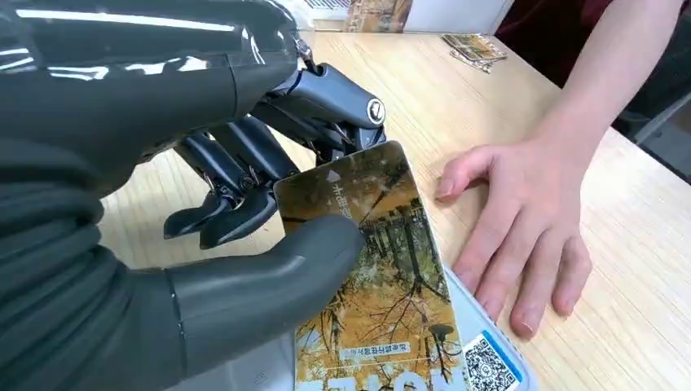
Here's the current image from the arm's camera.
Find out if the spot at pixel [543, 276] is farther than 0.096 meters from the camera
yes
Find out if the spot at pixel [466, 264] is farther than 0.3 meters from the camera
no
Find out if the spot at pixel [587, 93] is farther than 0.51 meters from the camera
no
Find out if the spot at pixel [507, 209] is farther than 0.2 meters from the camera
yes
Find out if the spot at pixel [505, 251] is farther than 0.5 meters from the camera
no
